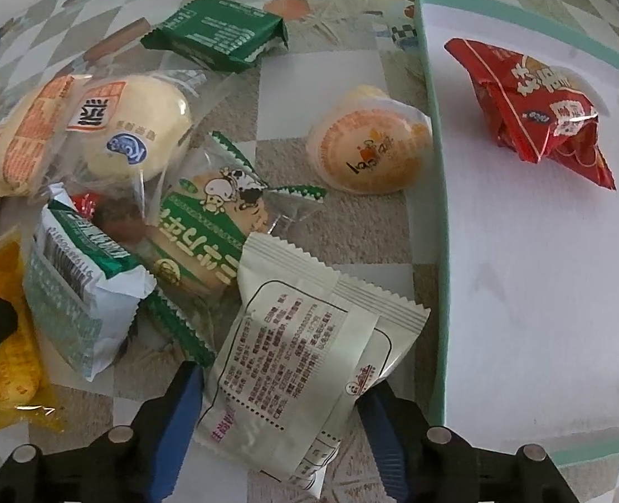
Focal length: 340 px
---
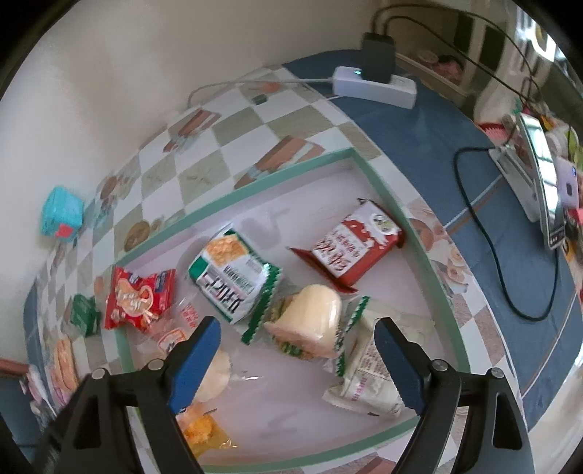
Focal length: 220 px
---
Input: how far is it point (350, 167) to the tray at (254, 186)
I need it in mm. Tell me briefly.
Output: About 93 mm.
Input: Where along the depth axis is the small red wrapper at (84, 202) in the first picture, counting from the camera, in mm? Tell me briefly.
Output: I'd say 142 mm.
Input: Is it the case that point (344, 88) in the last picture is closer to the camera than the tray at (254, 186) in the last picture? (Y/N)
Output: N.
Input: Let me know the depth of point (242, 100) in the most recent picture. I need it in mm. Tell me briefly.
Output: 276 mm from the camera.
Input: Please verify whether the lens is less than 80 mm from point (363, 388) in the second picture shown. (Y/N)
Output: N.
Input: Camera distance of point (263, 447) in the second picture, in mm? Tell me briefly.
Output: The camera is 144 mm from point (263, 447) in the second picture.
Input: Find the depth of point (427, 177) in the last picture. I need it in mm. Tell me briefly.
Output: 194 mm, roughly.
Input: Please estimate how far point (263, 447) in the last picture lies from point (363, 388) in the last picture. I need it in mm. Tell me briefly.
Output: About 109 mm, straight-line.
